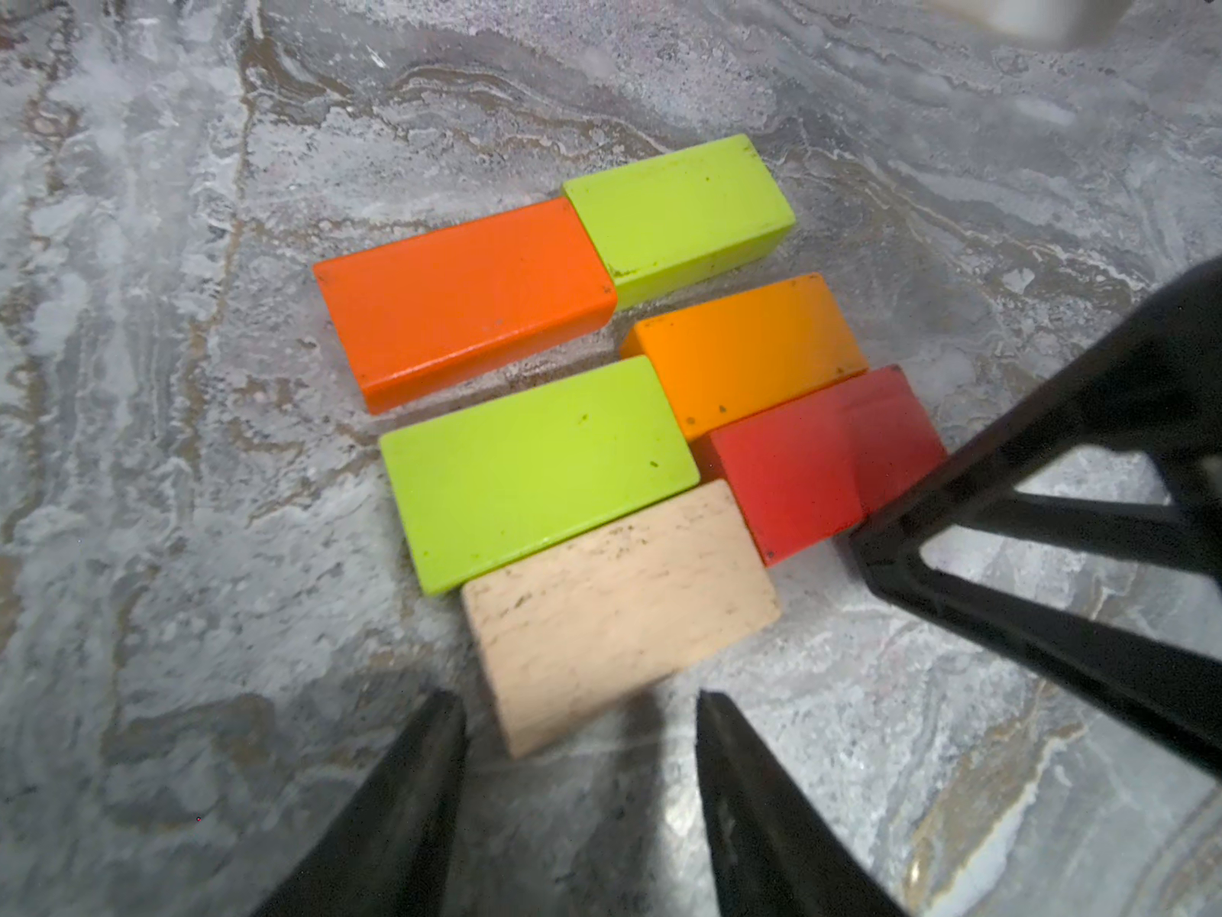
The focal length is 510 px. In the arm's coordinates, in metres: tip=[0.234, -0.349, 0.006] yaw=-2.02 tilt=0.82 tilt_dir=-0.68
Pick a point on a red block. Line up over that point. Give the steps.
Red block: at (812, 459)
Where the gripper would land: (581, 722)
Offset right in the picture ≈ 0.045 m
Offset up in the picture ≈ 0.046 m
Picture right, in the arm's axes = (cos(yaw), sin(yaw)) = (cos(-2.02), sin(-2.02)) = (-0.434, -0.901)
Picture up, in the arm's axes = (-sin(yaw), cos(yaw)) = (0.901, -0.434)
Move = offset right × picture right + offset up × picture up = 0.045 × (-0.434, -0.901) + 0.046 × (0.901, -0.434) = (0.022, -0.061) m
Target = tip + move = (0.234, -0.349) + (0.022, -0.061) = (0.256, -0.410) m
Distance to move = √(0.022² + (-0.061)²) = 0.065 m
Lined up already (within 0.02 m)? 0.065 ≥ 0.02, so no
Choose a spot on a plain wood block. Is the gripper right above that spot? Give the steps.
Plain wood block: at (619, 610)
Where the gripper would land: (581, 722)
Offset right in the picture ≈ 0.003 m
Offset up in the picture ≈ 0.018 m
Picture right, in the arm's axes = (cos(yaw), sin(yaw)) = (cos(-2.02), sin(-2.02)) = (-0.434, -0.901)
Picture up, in the arm's axes = (-sin(yaw), cos(yaw)) = (0.901, -0.434)
Move = offset right × picture right + offset up × picture up = 0.003 × (-0.434, -0.901) + 0.018 × (0.901, -0.434) = (0.015, -0.011) m
Target = tip + move = (0.234, -0.349) + (0.015, -0.011) = (0.249, -0.360) m
Distance to move = √(0.015² + (-0.011)²) = 0.019 m
Lined up (within 0.02 m)? 0.019 < 0.02, so yes
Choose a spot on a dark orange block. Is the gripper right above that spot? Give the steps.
Dark orange block: at (461, 298)
Where the gripper would land: (581, 722)
Offset right in the picture ≈ -0.028 m
Offset up in the picture ≈ 0.074 m
Picture right, in the arm's axes = (cos(yaw), sin(yaw)) = (cos(-2.02), sin(-2.02)) = (-0.434, -0.901)
Picture up, in the arm's axes = (-sin(yaw), cos(yaw)) = (0.901, -0.434)
Move = offset right × picture right + offset up × picture up = -0.028 × (-0.434, -0.901) + 0.074 × (0.901, -0.434) = (0.079, -0.007) m
Target = tip + move = (0.234, -0.349) + (0.079, -0.007) = (0.313, -0.356) m
Distance to move = √(0.079² + (-0.007)²) = 0.079 m
Lined up (within 0.02 m)? 0.079 ≥ 0.02, so no
